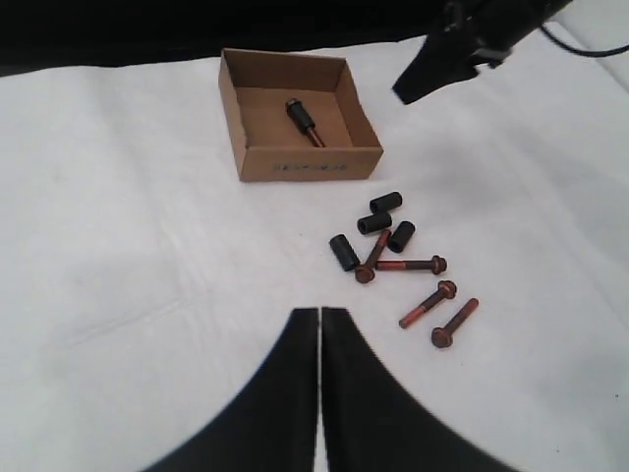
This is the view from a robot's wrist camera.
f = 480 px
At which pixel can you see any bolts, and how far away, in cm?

(412, 264), 47 centimeters

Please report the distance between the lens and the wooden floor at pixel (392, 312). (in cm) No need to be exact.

Not in view.

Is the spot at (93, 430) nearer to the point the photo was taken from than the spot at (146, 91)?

Yes.

